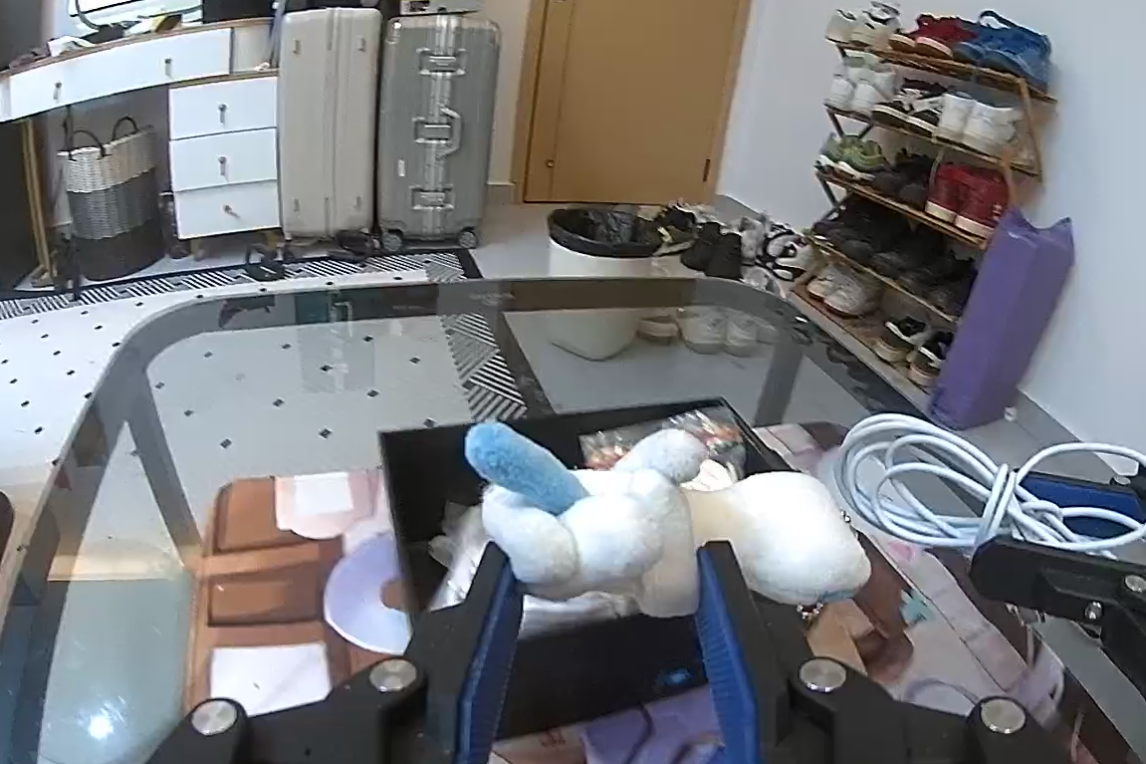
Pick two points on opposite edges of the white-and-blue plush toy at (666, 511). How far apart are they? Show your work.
Actual size ~ 4.0 cm
Edges: (662, 616), (670, 430)
Size in the image = sqrt((670 - 662)**2 + (616 - 430)**2) = 186 px
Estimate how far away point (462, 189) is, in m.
1.772
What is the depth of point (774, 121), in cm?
227.7
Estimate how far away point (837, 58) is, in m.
1.878
